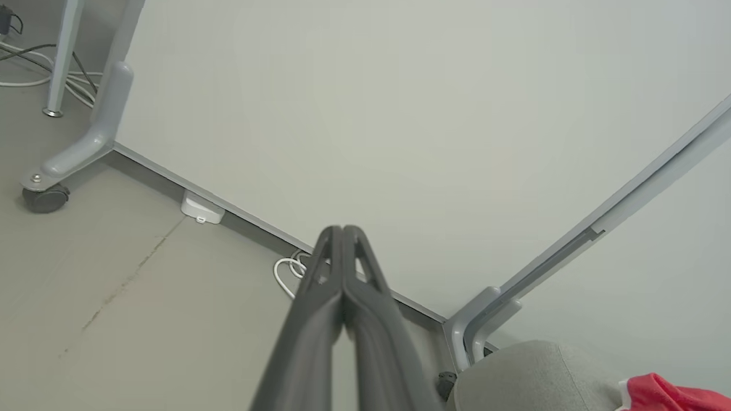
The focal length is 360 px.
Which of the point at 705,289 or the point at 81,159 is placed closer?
the point at 81,159

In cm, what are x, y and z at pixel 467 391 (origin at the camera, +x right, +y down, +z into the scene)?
(19.8, 36.3, 68.5)

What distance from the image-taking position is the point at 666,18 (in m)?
0.596

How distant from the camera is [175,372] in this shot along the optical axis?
0.536 meters

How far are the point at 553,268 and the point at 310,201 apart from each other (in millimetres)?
614

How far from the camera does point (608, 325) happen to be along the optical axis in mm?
980

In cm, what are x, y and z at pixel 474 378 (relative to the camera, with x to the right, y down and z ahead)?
(21.4, 34.0, 69.3)

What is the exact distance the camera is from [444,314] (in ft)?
3.196

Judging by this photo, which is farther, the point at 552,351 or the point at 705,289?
the point at 705,289

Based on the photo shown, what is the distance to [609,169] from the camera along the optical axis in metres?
0.744

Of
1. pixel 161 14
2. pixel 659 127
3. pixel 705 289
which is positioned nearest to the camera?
pixel 161 14

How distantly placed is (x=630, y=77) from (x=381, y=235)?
570mm

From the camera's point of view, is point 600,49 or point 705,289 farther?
point 705,289

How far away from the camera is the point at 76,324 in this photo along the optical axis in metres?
0.500

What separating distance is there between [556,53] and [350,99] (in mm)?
372

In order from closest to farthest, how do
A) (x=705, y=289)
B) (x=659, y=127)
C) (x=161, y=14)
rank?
(x=161, y=14) < (x=659, y=127) < (x=705, y=289)

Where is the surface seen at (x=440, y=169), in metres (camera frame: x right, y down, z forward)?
(0.157, -0.075, 0.749)

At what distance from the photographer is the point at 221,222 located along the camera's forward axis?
2.770ft

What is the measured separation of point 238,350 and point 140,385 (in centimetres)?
16.8

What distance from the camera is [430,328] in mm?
1050

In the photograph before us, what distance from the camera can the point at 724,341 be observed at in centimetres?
100.4

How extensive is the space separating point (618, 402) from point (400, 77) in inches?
25.34

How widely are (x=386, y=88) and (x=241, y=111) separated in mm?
284
